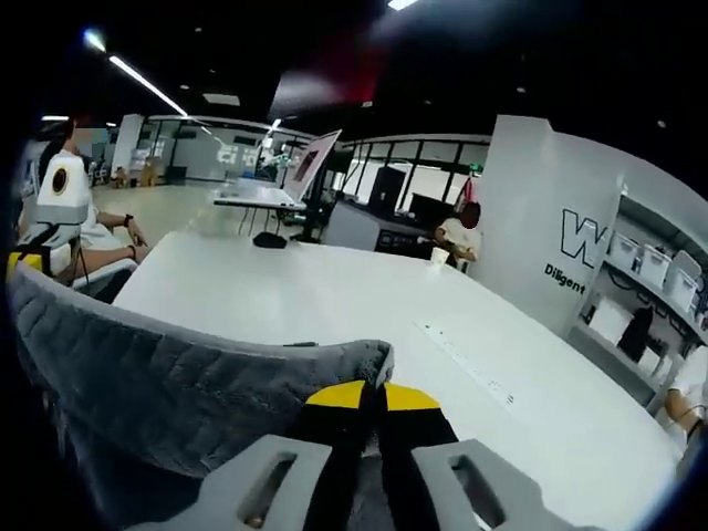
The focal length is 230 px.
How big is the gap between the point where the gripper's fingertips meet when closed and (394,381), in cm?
19.4

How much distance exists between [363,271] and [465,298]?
0.349 metres

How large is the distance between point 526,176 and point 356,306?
2.679 m

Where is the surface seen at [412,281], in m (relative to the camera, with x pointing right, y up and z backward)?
(0.141, -0.016, -0.716)

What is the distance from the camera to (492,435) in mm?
225

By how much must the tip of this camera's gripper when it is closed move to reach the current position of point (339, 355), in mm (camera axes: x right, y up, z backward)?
(-28, 6, -11)

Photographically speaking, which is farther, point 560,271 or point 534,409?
point 560,271

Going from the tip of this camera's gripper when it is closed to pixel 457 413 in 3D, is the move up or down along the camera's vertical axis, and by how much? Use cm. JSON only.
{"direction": "down", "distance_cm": 13.0}

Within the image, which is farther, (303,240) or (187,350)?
(303,240)

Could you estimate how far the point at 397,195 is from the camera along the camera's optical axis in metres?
2.828

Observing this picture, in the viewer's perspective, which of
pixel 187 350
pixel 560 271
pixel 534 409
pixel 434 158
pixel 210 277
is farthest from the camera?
pixel 434 158

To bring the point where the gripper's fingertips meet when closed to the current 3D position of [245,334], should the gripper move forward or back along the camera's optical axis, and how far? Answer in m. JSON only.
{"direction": "forward", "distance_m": 0.160}

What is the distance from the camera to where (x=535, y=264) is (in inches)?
81.79

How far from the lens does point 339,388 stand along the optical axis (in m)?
0.098

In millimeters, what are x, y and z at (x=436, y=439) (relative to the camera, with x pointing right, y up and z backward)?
(23, -54, -61)

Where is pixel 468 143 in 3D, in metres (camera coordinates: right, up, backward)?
(1.769, 2.310, -3.300)

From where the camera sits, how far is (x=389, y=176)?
2.718 meters

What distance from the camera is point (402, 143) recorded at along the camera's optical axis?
459.4 cm

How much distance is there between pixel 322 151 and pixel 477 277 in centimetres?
246.7

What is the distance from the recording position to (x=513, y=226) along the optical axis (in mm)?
2225

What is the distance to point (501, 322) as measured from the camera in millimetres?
617

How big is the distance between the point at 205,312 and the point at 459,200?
2853 millimetres

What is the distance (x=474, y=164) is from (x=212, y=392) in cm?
411.6

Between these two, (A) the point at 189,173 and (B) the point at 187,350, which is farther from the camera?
(A) the point at 189,173

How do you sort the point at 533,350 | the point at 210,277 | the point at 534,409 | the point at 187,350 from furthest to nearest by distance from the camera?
1. the point at 533,350
2. the point at 210,277
3. the point at 534,409
4. the point at 187,350

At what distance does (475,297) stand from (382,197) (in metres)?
2.331

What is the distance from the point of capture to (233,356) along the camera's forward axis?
12.3cm
